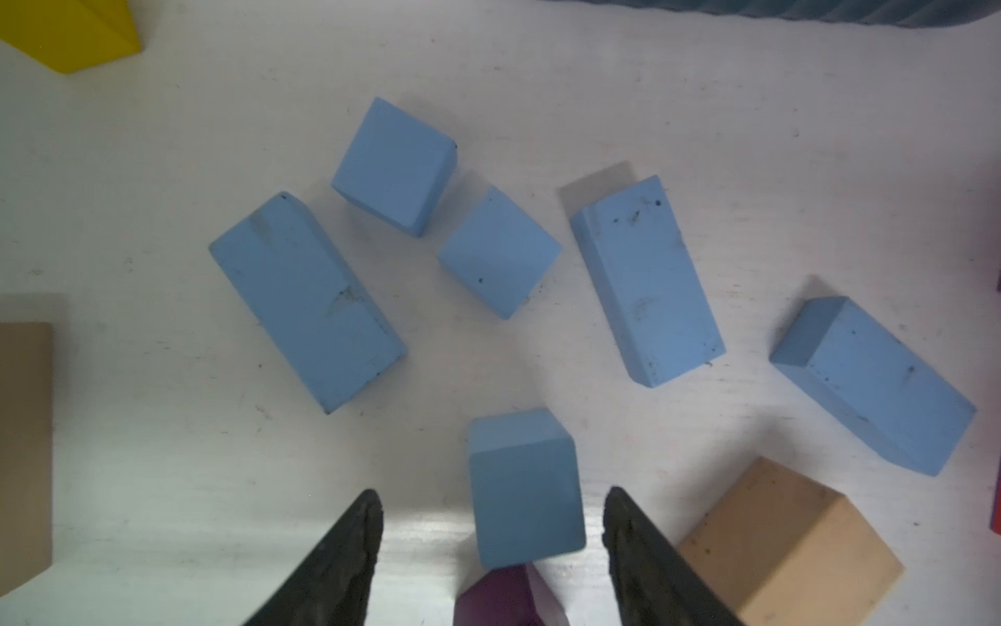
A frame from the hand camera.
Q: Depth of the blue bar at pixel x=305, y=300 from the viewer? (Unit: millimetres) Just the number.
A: 107
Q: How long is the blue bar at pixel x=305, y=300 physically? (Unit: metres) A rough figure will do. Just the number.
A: 0.06
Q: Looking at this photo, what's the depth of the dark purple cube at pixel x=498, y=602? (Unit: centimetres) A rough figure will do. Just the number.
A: 11
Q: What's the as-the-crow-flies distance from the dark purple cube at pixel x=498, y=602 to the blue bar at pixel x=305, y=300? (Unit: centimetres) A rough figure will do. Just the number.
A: 10
